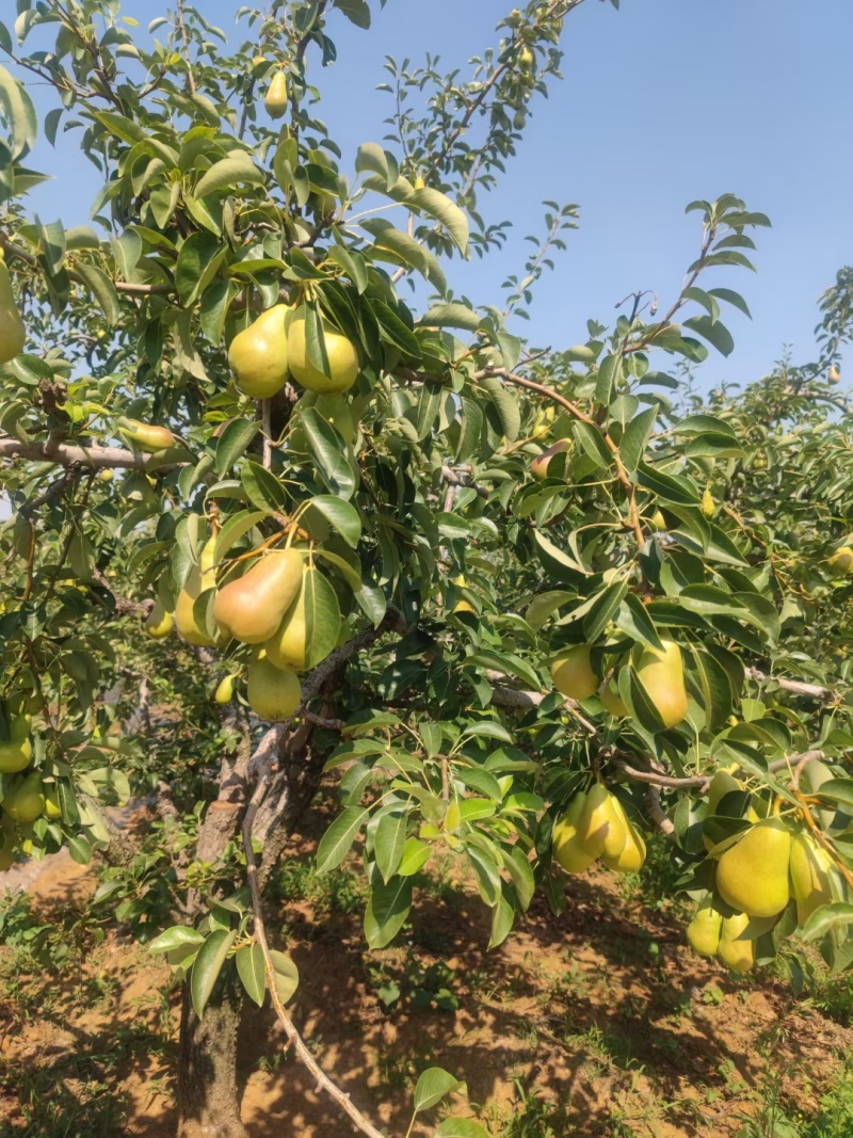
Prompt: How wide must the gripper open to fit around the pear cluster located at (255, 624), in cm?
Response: 15.5

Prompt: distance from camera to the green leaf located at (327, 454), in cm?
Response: 66.7

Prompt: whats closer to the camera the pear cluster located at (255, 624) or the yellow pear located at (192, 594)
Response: pear cluster

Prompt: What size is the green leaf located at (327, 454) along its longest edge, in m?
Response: 0.090

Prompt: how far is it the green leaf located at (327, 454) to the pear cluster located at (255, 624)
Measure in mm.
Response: 163

